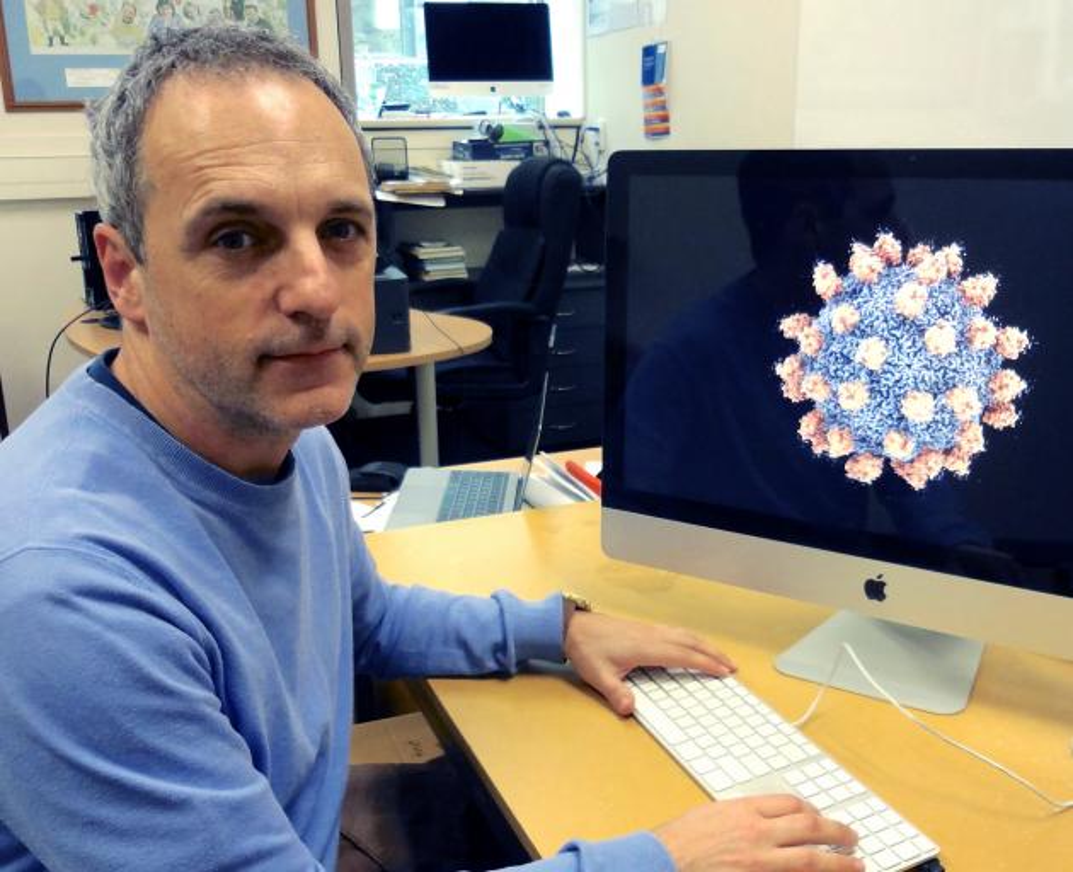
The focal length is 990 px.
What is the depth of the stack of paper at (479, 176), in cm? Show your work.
Edges: (440, 163), (518, 165)
Physical span ~ 31.6 cm
Span in the image = sqrt((518 - 440)**2 + (165 - 163)**2) = 78 px
Distance = focal length * physical span / span in the image = 990 * 31.6 / 78 = 401.1 cm
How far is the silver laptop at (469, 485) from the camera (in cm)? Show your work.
Edges: (385, 527), (543, 415)
Physical span ~ 30.9 cm
Span in the image = sqrt((543 - 385)**2 + (527 - 415)**2) = 194 px
Distance = focal length * physical span / span in the image = 990 * 30.9 / 194 = 157.7 cm
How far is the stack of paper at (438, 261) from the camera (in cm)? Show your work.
Edges: (402, 263), (466, 258)
Physical span ~ 26.0 cm
Span in the image = sqrt((466 - 402)**2 + (263 - 258)**2) = 64 px
Distance = focal length * physical span / span in the image = 990 * 26.0 / 64 = 402.2 cm
